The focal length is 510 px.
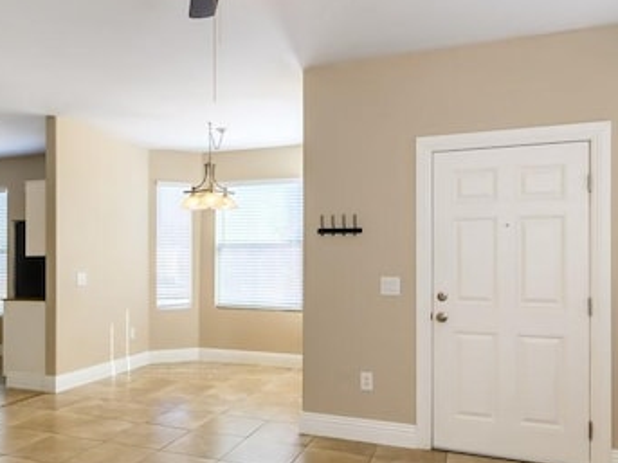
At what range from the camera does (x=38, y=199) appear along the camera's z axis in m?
5.41

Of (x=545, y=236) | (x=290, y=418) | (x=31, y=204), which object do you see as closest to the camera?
(x=545, y=236)

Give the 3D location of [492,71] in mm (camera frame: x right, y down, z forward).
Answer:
(1193, -1057, 3663)

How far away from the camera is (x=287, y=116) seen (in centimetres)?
522

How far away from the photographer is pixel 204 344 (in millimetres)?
6601

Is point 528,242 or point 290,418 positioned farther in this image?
point 290,418

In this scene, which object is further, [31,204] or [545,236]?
[31,204]

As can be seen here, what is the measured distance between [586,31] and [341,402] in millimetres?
2938

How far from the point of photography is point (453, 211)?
3706 mm

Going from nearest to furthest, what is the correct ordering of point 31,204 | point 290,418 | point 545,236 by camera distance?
point 545,236 < point 290,418 < point 31,204

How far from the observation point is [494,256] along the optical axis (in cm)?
362

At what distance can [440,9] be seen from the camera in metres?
3.18

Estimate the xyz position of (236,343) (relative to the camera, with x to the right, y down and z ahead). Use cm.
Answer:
(-96, 145, 649)

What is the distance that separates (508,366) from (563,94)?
1791 mm

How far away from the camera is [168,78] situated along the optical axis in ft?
13.3

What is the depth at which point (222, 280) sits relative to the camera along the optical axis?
6.60 metres

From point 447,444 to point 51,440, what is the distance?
2.85 meters

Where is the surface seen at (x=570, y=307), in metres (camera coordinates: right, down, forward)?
(1.63, 0.49, 3.48)

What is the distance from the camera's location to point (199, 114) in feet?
16.6

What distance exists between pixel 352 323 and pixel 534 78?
6.67 ft

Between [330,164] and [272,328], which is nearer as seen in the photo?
[330,164]

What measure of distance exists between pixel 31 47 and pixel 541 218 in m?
3.60

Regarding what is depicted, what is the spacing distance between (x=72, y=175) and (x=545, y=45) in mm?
4323
